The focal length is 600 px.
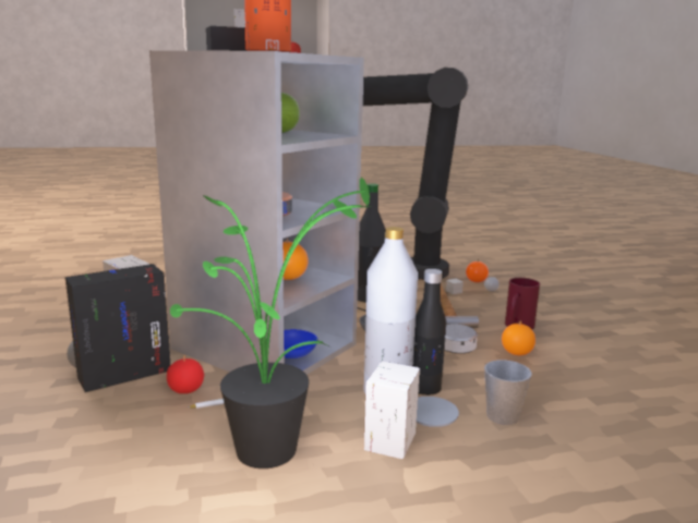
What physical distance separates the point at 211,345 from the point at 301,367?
186mm

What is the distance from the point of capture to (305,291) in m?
1.17

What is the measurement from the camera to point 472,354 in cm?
128.0

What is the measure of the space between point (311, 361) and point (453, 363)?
29.1 cm

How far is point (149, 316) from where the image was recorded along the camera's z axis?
3.711 feet

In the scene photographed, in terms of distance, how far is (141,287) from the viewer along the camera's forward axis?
1.11 meters

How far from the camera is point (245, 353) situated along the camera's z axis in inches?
45.11

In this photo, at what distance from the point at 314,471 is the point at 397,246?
385mm

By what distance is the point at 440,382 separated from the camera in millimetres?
1119

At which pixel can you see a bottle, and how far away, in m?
[390, 305], 1.032 m

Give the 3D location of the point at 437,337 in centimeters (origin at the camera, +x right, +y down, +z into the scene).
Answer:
(16.0, 13.6, 108.1)

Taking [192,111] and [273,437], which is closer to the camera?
[273,437]

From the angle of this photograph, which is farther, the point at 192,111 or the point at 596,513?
the point at 192,111

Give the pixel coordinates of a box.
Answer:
[390,409]

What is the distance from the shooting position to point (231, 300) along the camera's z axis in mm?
1133

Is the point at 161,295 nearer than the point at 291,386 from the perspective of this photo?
No

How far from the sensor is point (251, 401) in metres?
0.85

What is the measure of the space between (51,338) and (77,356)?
0.867 feet

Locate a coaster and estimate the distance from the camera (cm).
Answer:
[435,412], 105.0 cm

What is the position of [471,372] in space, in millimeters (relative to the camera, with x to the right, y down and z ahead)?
(246, 222, 1205)
